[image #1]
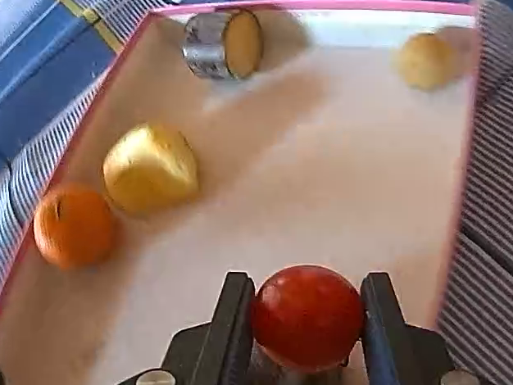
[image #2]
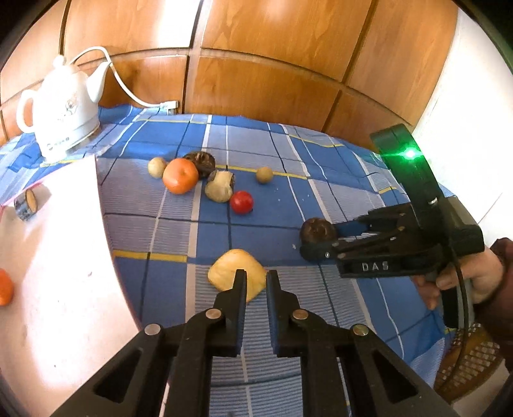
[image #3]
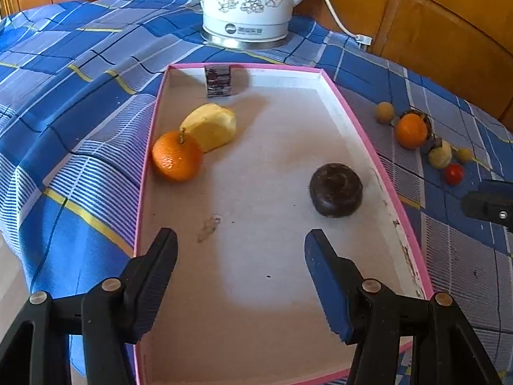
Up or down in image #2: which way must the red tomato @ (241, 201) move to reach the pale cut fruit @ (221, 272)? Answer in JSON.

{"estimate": "down"}

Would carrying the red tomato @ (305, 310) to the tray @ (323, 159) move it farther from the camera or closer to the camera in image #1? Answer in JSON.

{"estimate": "farther"}

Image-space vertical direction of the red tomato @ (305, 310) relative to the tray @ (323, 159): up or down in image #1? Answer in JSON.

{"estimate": "down"}

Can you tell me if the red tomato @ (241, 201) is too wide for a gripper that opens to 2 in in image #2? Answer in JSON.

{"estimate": false}

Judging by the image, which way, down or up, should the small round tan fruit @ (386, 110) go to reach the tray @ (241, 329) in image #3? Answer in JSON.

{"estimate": "down"}

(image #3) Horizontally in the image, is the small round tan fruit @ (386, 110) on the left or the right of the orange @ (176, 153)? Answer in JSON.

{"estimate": "right"}

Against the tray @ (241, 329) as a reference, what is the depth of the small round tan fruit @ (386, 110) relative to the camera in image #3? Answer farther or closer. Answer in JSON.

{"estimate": "farther"}

